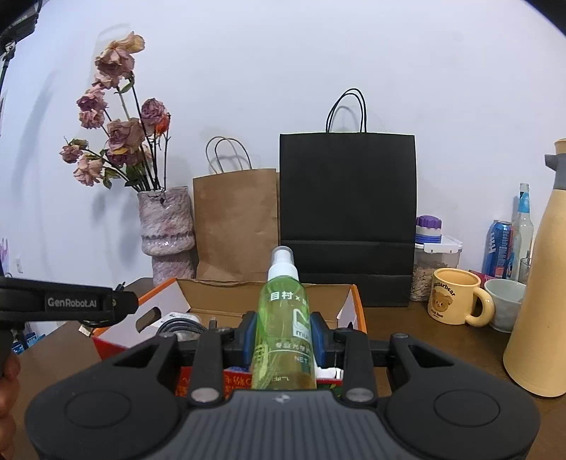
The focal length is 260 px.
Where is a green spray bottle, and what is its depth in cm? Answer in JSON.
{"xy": [283, 363], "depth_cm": 10.2}
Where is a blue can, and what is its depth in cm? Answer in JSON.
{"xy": [500, 240], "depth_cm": 46.5}
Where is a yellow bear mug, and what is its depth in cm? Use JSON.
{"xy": [456, 288], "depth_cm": 37.3}
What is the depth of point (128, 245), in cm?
71.3
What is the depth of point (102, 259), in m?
0.752
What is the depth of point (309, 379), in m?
0.099
